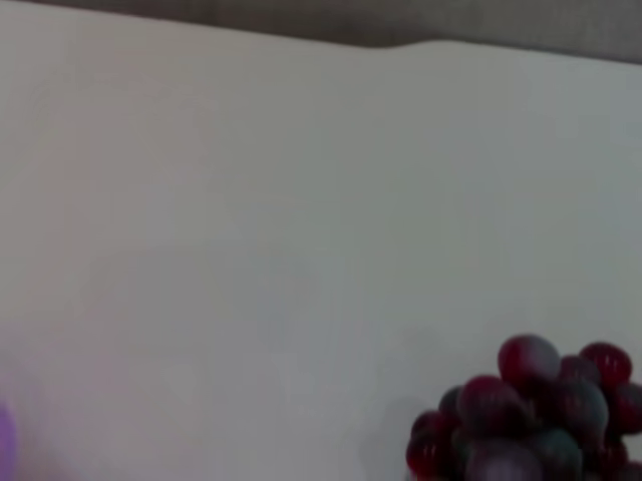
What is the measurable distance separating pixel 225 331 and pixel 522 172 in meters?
0.189

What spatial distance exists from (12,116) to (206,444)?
25.1 cm

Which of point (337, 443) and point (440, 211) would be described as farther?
point (440, 211)

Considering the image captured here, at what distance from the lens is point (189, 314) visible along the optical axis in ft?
0.901

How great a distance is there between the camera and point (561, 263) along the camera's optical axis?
30.0 cm

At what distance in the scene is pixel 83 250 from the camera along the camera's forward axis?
0.983 feet

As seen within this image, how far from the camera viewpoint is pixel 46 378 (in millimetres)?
254

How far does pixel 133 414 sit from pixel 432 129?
9.16 inches

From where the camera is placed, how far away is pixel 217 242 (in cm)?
30.4

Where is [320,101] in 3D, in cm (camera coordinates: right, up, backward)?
(-0.5, 8.9, -38.6)

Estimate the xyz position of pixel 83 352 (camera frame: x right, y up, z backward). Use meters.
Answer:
(-0.104, -0.047, -0.261)

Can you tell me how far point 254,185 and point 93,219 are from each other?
0.084 meters

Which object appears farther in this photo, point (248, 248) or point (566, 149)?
point (566, 149)

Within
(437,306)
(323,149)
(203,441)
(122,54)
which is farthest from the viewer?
(122,54)

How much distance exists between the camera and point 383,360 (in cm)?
26.1

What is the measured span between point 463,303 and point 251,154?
0.150 meters

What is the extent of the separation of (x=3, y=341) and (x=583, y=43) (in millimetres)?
396

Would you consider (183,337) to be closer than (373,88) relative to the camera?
Yes

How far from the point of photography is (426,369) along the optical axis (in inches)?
10.21

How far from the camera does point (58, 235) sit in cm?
30.5

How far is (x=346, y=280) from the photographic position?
0.951 feet

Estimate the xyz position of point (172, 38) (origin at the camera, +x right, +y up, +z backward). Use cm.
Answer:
(-11.0, 14.4, -43.4)

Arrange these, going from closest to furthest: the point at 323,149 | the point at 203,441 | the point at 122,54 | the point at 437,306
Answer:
1. the point at 203,441
2. the point at 437,306
3. the point at 323,149
4. the point at 122,54
